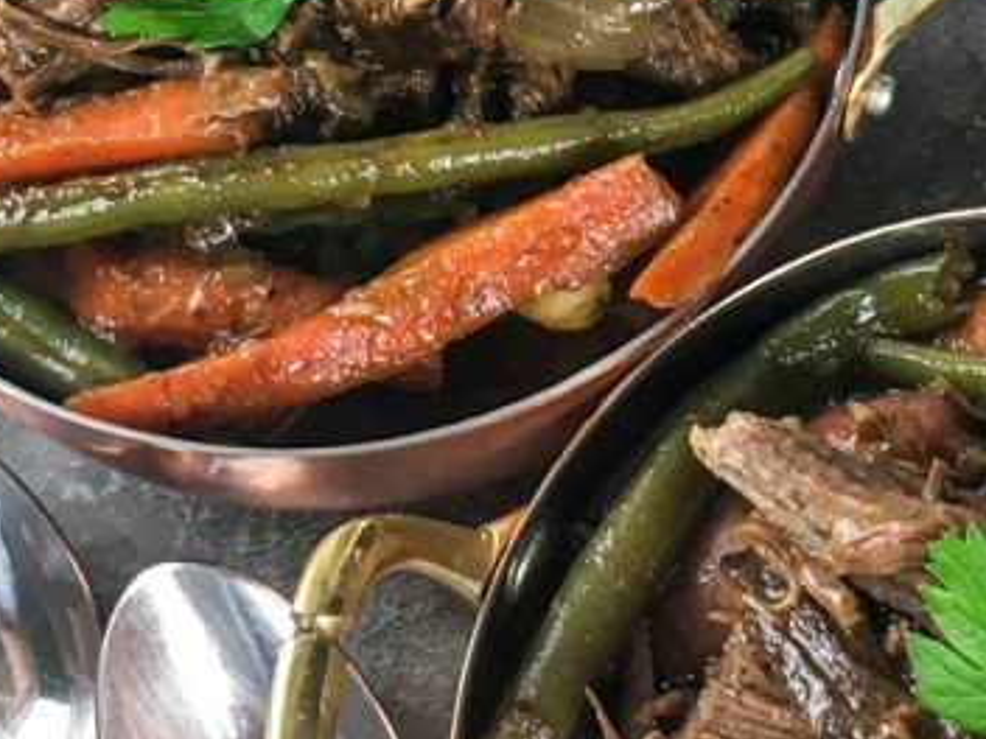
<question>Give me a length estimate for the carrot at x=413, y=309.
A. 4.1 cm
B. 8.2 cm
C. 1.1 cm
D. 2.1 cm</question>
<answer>B. 8.2 cm</answer>
